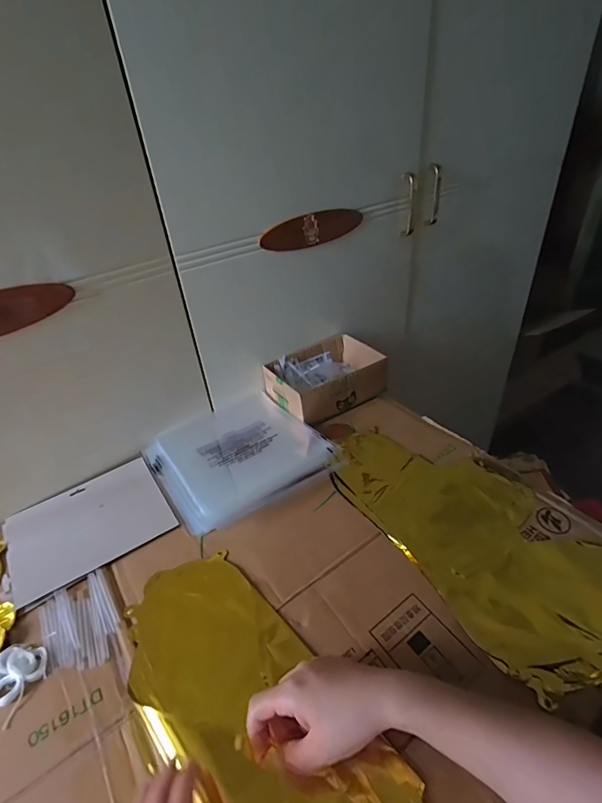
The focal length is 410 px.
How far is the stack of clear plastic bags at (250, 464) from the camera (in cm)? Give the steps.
Edge pixels: (177, 516), (329, 441)
True size: about 26.1 cm
Size in pixels = sqrt((329 - 177)^2 + (516 - 441)^2) = 169 px
Distance from the camera = focal length * true size / size in pixels = 410 * 26.1 / 169 = 63.3 cm
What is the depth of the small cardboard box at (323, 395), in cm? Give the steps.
Edge pixels: (274, 402), (383, 354)
True size: about 20.9 cm
Size in pixels = sqrt((383 - 274)^2 + (402 - 354)^2) = 119 px
Distance from the camera = focal length * true size / size in pixels = 410 * 20.9 / 119 = 72.0 cm
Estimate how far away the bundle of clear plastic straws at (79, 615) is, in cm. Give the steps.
Edge pixels: (91, 573), (91, 668)
True size: about 10.2 cm
Size in pixels = 668 - 573 = 95 px
Distance from the camera = focal length * true size / size in pixels = 410 * 10.2 / 95 = 44.0 cm
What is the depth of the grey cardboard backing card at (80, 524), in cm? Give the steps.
Edge pixels: (7, 570), (160, 489)
True size: about 23.5 cm
Size in pixels = sqrt((160 - 7)^2 + (570 - 489)^2) = 173 px
Distance from the camera = focal length * true size / size in pixels = 410 * 23.5 / 173 = 55.7 cm
